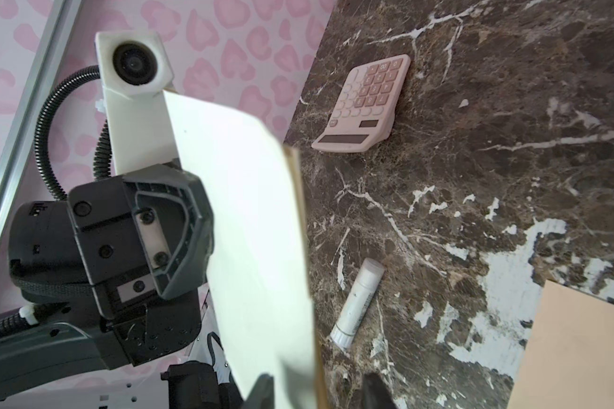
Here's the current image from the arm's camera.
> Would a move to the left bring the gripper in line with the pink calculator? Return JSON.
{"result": false}
